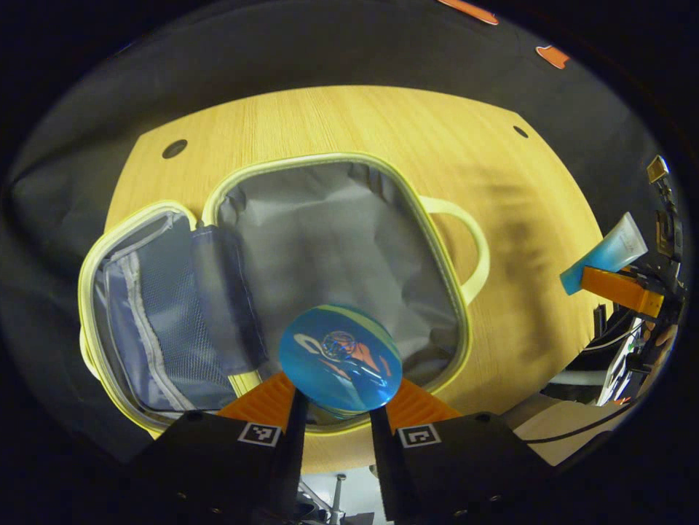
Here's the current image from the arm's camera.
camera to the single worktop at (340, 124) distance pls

I'd estimate 33.2 centimetres.

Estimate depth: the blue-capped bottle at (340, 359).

7.8 centimetres from the camera.

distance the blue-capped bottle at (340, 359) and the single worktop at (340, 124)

Around 39.8 centimetres, point to point.

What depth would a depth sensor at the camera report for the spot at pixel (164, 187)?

About 27.0 centimetres from the camera.

